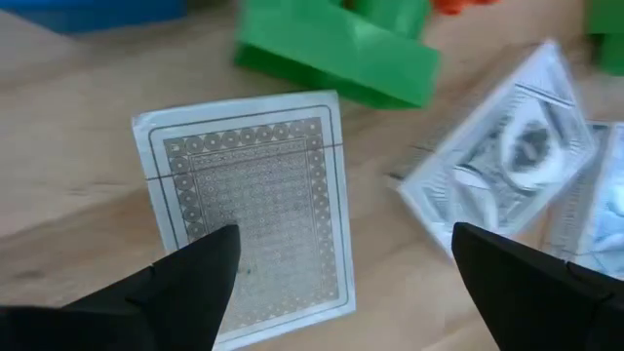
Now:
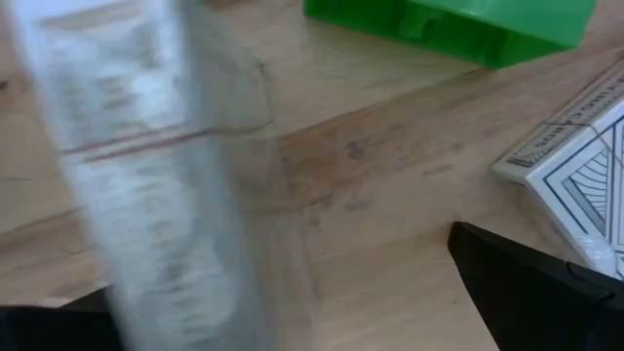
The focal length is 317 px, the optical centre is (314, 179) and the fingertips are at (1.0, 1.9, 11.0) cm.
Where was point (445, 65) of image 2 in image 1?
[344, 104]
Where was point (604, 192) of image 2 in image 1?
[444, 194]
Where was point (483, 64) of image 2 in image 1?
[368, 106]
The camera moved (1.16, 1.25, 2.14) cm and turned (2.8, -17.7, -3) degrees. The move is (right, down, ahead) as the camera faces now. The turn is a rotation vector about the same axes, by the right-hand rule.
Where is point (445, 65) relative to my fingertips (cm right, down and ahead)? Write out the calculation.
Match in image 1: (344, 104)
Lens distortion: small
Without the rotation = (344, 104) rotated by (-2.8, 17.7, 3) degrees = (452, 119)
Shift in y = 119 - 65 = 54 px
Pixels from centre = 119 - 179 = -60 px
Depth = (focal length * move down - pixels from centre * move ahead) / shift = (317 * 1.25 - (-60) * 2.14) / 54 = (396.25 - (-128.4)) / 54 = 524.65 / 54 = 9.7 cm
Right of the camera = (x - centre x) * depth / focal length = (445 - 314) * 9.7 / 317 = 4.0 cm
Down from the camera = (y - centre y) * depth / focal length = (65 - 179) * 9.7 / 317 = -3.5 cm
From the fingertips = (right, down, depth) - fingertips = (4.0, -3.5, 9.7) - (1.0, 1.9, 11.0) = (3.0, -5.4, -1.3) cm
Between the fingers? no
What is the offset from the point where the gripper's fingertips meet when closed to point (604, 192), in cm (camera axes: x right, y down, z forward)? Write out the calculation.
Match in image 1: (444, 194)
Lens distortion: small
Without the rotation = (444, 194) rotated by (-2.8, 17.7, 3) degrees = (579, 226)
Shift in y = 226 - 192 = 34 px
Pixels from centre = 226 - 179 = 47 px
Depth = (focal length * move down - pixels from centre * move ahead) / shift = (317 * 1.25 - 47 * 2.14) / 34 = (396.25 - 100.58) / 34 = 295.67 / 34 = 8.7 cm
Right of the camera = (x - centre x) * depth / focal length = (604 - 314) * 8.7 / 317 = 8.0 cm
Down from the camera = (y - centre y) * depth / focal length = (192 - 179) * 8.7 / 317 = 0.4 cm
From the fingertips = (right, down, depth) - fingertips = (8.0, 0.4, 8.7) - (1.0, 1.9, 11.0) = (7.0, -1.5, -2.3) cm
Between the fingers? no
